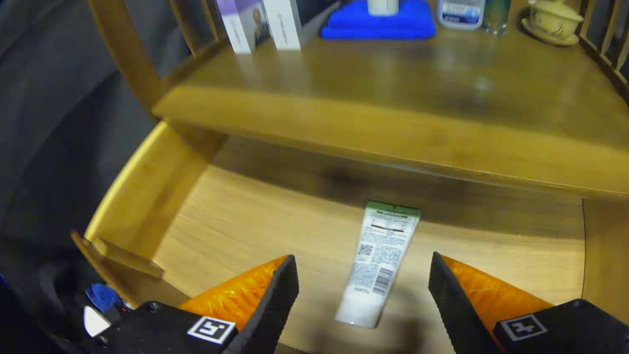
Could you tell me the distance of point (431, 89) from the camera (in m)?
0.209

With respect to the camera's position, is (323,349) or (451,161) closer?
(451,161)

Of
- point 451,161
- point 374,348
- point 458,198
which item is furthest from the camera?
point 458,198

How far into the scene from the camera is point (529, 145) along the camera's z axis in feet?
0.502

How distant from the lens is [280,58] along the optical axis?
0.289 meters

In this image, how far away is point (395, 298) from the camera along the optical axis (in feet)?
0.728

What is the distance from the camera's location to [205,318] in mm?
80

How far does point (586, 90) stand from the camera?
0.542 ft

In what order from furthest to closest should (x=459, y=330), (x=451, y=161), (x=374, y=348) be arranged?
1. (x=374, y=348)
2. (x=451, y=161)
3. (x=459, y=330)

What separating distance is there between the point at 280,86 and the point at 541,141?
237mm

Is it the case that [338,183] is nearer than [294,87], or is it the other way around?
[294,87]

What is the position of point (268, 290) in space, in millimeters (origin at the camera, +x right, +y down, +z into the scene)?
(-22, 58, 113)

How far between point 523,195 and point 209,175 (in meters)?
0.383

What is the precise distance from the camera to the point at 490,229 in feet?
0.750

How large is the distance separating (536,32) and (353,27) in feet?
0.832

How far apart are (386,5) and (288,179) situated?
0.911 feet

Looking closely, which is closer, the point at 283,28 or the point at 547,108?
the point at 547,108

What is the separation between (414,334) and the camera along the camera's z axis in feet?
0.647

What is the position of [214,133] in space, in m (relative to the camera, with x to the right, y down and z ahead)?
(-0.138, -0.065, 0.357)

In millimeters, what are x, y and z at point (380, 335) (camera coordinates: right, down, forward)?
(50, 166, 205)

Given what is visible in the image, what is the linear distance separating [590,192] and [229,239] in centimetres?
34.0

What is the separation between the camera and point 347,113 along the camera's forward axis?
210mm

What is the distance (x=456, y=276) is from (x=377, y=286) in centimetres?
13.0
